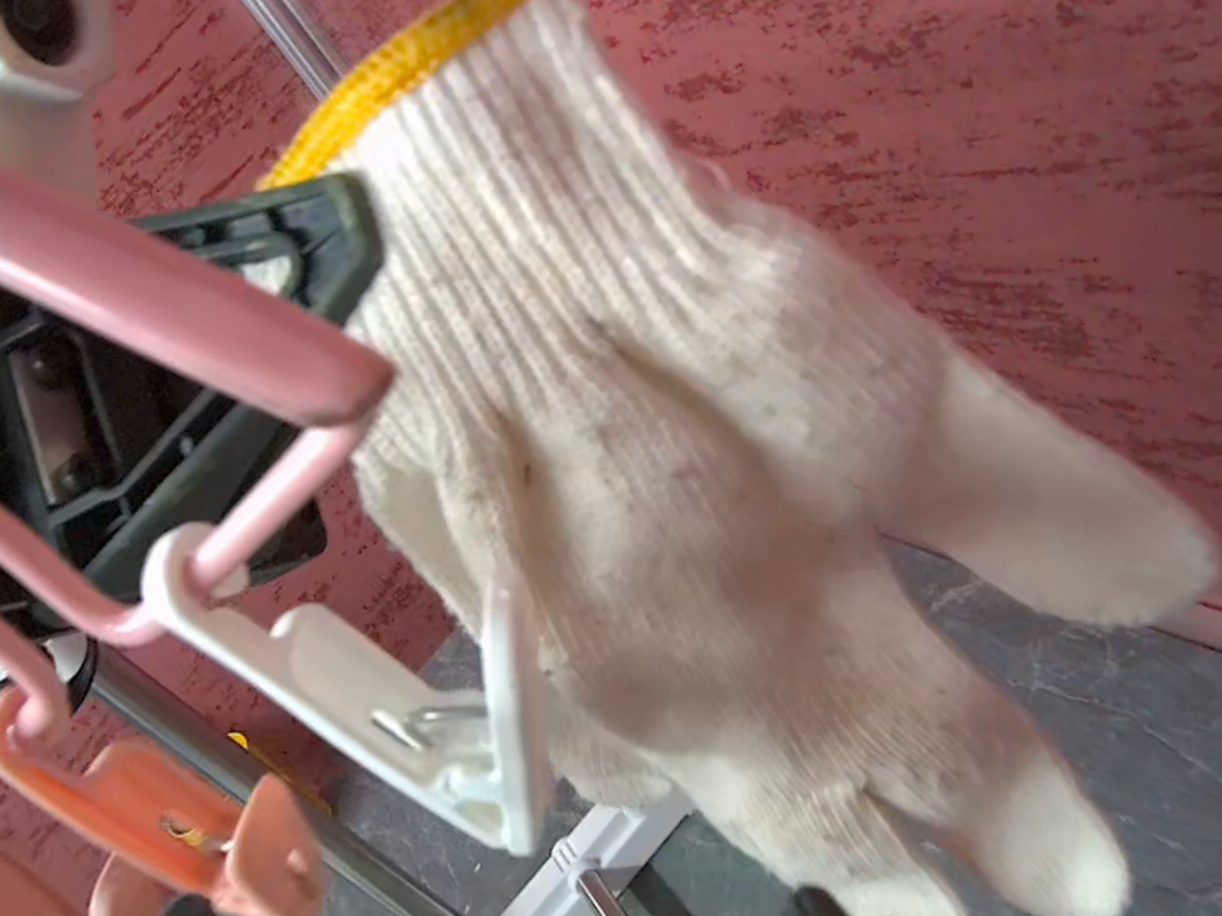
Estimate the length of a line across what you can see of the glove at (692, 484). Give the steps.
Actual size ≈ 19.0 cm
Edges: (296, 141), (1124, 858)
Size in the image = sqrt((1124 - 296)^2 + (858 - 141)^2) = 1095 px
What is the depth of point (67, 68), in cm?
18.9
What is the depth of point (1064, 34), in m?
0.30
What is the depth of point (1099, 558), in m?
0.14
